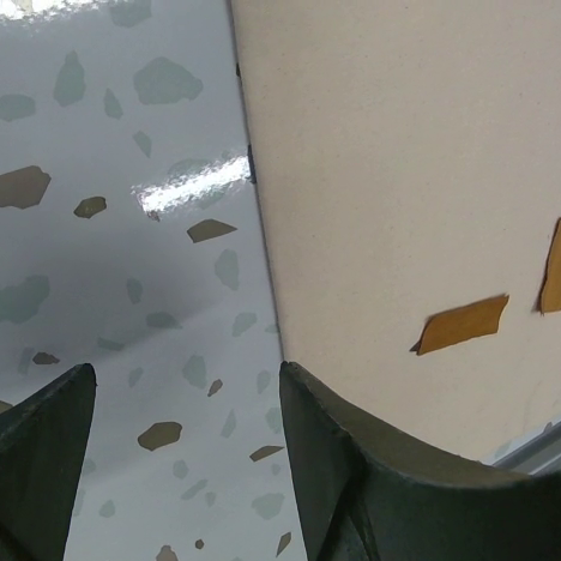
Quick sanity check: is the strips at 460,325 closer than 300mm to the end effector tips? Answer in JSON. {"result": true}
